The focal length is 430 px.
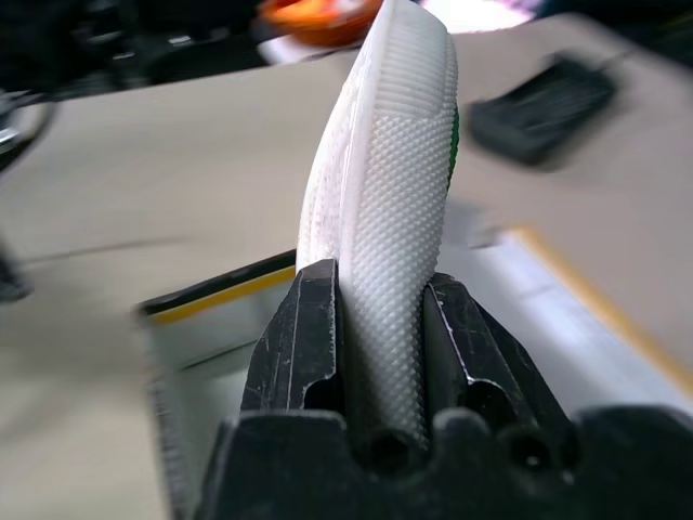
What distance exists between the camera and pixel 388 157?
0.090 m

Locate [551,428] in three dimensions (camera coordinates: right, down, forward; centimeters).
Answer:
(3.3, 2.6, 6.6)

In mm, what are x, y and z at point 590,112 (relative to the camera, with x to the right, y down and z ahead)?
(250, -148, 424)

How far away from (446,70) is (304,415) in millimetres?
84

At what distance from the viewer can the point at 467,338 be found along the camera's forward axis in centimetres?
6.9

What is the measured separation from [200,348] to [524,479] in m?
0.223

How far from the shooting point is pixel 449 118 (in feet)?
0.322

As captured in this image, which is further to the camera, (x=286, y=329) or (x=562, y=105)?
(x=562, y=105)

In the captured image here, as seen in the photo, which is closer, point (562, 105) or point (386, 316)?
point (386, 316)

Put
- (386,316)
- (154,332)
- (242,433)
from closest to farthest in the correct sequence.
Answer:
1. (242,433)
2. (386,316)
3. (154,332)

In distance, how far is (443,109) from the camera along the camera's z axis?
97mm

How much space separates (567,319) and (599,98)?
0.283 metres

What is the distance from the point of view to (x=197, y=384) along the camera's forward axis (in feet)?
0.815

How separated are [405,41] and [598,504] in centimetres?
9.5

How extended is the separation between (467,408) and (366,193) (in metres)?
0.046

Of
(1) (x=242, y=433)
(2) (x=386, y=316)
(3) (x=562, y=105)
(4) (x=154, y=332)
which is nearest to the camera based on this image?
(1) (x=242, y=433)

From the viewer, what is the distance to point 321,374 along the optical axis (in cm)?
6.2

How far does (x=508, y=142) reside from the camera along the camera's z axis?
0.375 metres

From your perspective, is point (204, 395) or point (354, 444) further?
point (204, 395)

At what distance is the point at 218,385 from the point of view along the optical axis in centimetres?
24.9

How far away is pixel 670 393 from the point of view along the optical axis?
24.6 cm

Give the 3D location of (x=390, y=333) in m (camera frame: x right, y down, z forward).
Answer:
(0.009, 0.014, 0.079)
